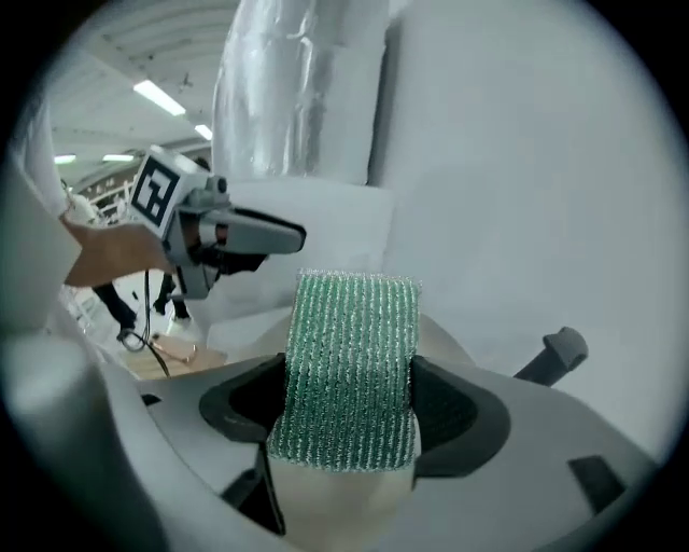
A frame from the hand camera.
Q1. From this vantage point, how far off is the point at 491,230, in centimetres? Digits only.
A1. 21.2

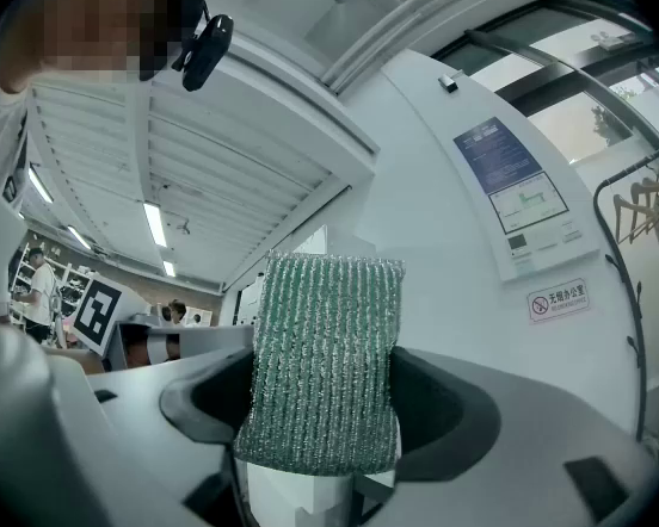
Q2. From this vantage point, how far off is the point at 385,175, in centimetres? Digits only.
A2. 124.3

